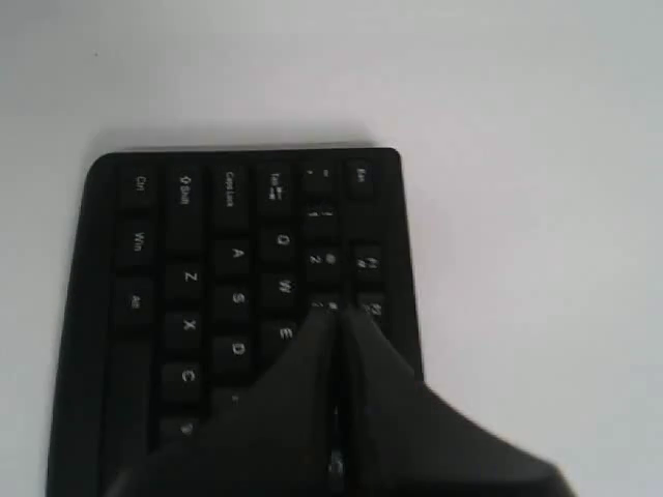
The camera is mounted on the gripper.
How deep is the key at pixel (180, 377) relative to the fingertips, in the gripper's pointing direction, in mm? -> 65 millimetres forward.
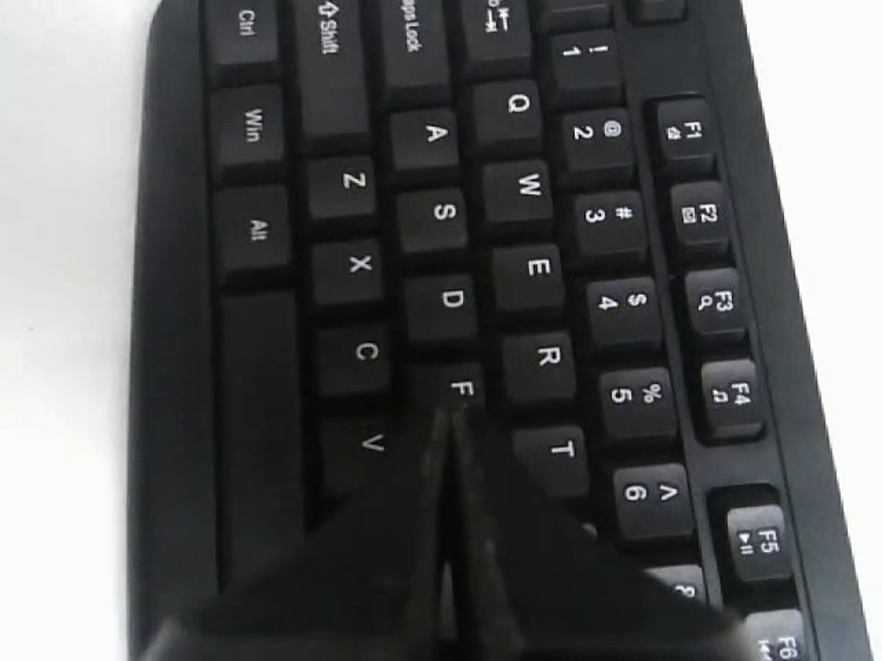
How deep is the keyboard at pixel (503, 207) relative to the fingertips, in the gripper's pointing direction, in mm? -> 43 millimetres forward.
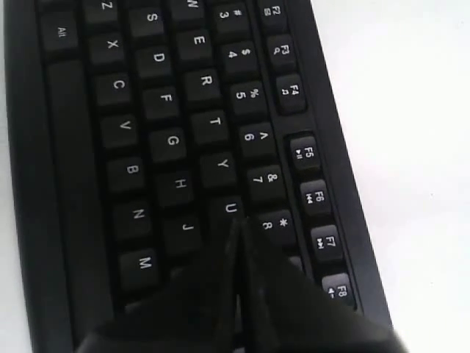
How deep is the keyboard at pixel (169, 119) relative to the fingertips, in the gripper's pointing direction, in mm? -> 53 millimetres forward.
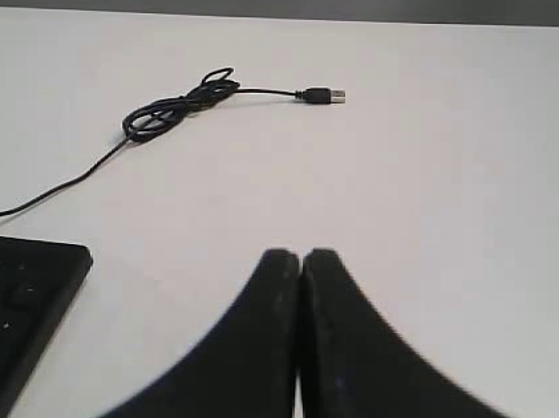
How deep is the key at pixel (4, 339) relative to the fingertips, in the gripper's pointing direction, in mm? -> 159 millimetres forward.
